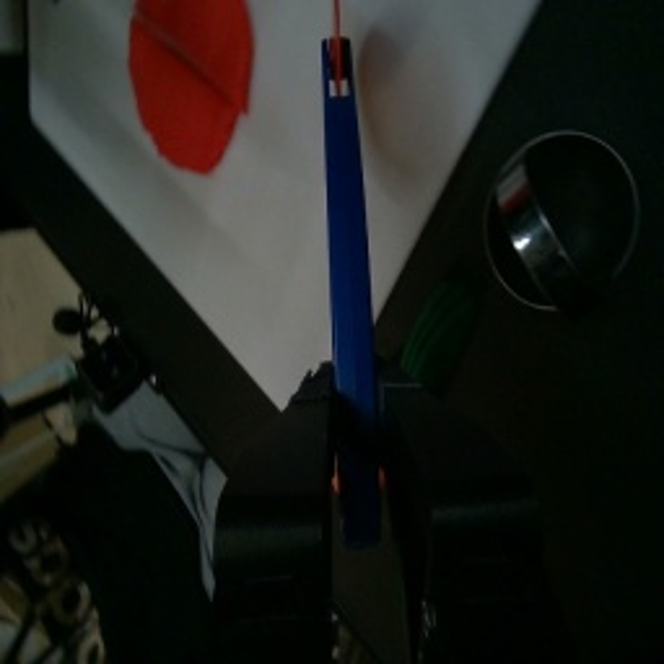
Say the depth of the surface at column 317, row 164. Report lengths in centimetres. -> ~24.6 cm
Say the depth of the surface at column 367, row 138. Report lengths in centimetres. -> ~22.6 cm
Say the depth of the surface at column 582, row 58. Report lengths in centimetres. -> ~16.9 cm
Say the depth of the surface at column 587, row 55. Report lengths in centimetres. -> ~16.8 cm
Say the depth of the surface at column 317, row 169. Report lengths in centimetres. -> ~24.8 cm
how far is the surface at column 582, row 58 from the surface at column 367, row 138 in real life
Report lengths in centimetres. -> ~10.3 cm
